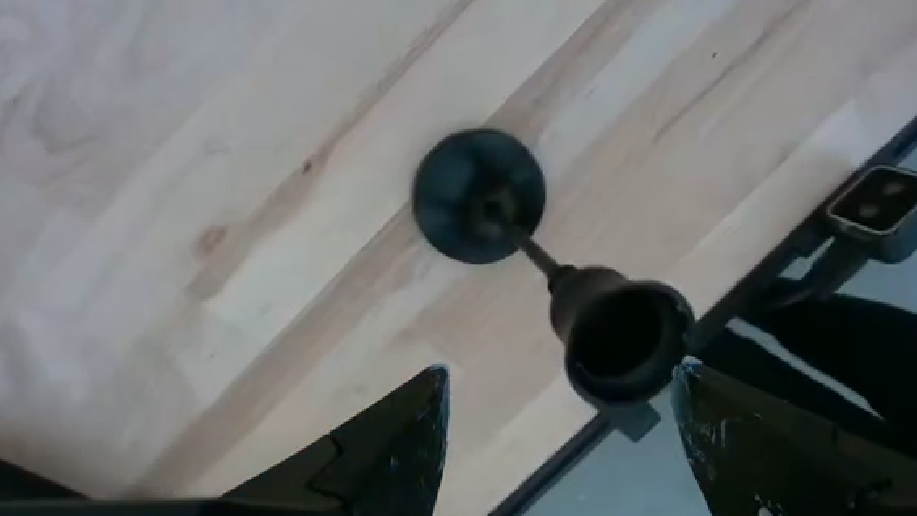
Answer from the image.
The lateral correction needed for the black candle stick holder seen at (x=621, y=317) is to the right.
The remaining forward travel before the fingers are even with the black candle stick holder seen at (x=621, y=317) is 21 millimeters.
